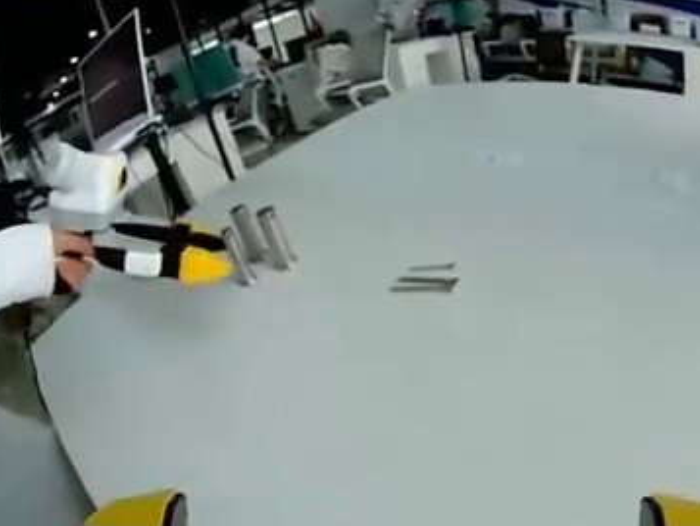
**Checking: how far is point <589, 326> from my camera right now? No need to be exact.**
It's roughly 0.25 m from the lens.

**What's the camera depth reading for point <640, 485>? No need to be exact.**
The camera is 0.15 m from point <640, 485>.

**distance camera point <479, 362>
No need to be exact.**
It's roughly 0.25 m from the lens.

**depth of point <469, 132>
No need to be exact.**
It's roughly 0.67 m from the lens.

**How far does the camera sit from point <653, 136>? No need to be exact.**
Approximately 0.51 m.

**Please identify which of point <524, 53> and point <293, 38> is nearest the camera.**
Point <524, 53>, I think.

